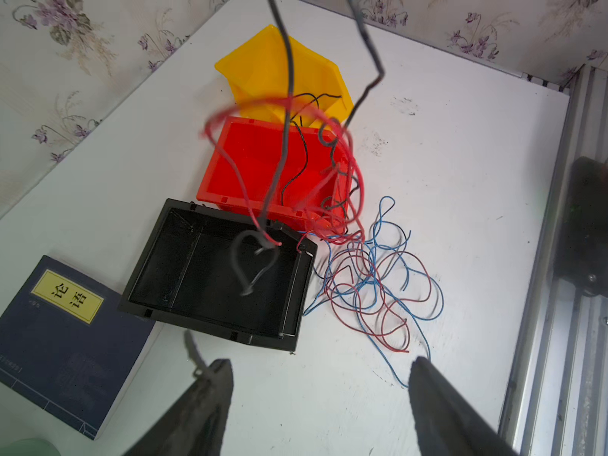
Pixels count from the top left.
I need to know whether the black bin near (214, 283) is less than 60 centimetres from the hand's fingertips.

Yes

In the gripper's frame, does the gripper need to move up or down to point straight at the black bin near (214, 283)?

Down

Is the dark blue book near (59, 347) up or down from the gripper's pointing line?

Down

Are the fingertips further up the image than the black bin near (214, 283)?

No

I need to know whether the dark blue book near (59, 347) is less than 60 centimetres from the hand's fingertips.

Yes

